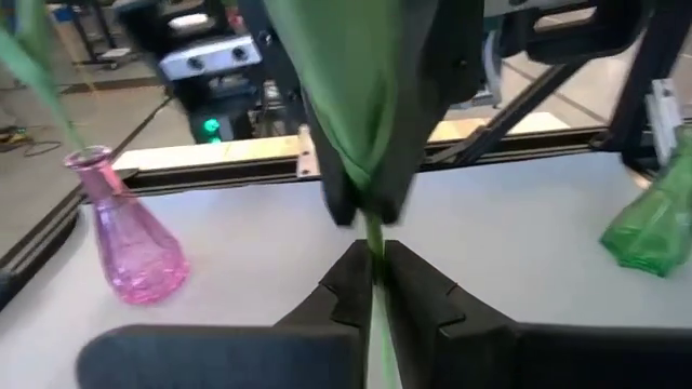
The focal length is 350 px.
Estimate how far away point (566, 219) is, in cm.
37.8
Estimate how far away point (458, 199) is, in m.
0.41
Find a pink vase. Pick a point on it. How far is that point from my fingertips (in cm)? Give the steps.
Where the fingertips would meet: at (380, 258), depth ~ 11.0 cm
Pink vase: at (143, 258), depth ~ 31.6 cm
Ahead = object depth - fingertip depth = 31.6 - 11.0 = 20.6 cm
Right of the fingertips ~ -19.6 cm
Down from the fingertips ~ 3.7 cm
Distance = sqrt(ahead**2 + right**2 + down**2) = sqrt(20.6**2 + (-19.6)**2 + 3.7**2) = 28.7 cm
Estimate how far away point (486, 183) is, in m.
0.43
